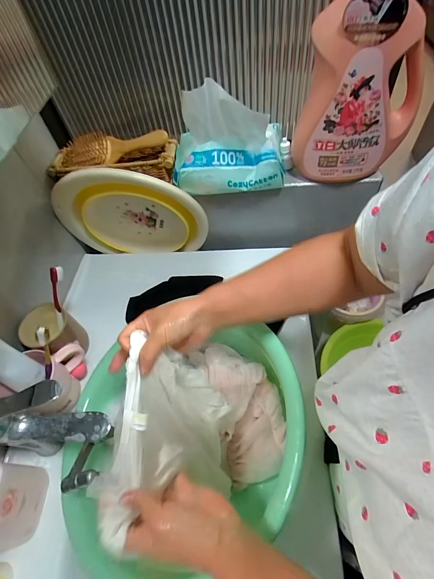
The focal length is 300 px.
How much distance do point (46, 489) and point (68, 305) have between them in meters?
0.329

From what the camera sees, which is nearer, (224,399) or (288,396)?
(288,396)

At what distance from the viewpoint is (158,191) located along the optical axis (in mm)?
519

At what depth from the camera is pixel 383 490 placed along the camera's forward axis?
21.6cm

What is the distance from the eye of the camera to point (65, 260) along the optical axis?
28.29 inches

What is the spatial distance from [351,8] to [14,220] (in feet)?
2.139

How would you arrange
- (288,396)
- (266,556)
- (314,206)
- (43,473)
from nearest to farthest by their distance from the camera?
1. (266,556)
2. (288,396)
3. (43,473)
4. (314,206)

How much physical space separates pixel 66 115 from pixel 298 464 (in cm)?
71.0

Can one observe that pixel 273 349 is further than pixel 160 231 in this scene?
No

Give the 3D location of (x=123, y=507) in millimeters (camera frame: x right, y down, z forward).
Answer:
(-90, 209, 291)

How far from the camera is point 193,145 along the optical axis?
54.3 centimetres

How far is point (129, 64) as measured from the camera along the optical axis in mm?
524

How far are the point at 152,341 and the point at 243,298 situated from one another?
113 mm

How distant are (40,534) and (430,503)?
49.2 cm

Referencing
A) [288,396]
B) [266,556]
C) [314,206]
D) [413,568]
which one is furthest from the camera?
[314,206]

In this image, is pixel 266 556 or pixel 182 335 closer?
pixel 266 556

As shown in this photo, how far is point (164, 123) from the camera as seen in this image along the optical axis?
0.632 m

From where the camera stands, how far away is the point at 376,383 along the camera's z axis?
0.235 meters

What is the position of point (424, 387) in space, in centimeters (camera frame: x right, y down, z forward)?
(14.3, 6.8, 20.9)

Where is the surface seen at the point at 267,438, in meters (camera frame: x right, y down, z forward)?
(0.075, 0.217, 0.443)

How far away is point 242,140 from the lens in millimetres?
533

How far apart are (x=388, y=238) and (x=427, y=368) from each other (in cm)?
11.2

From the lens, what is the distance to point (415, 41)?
396 mm
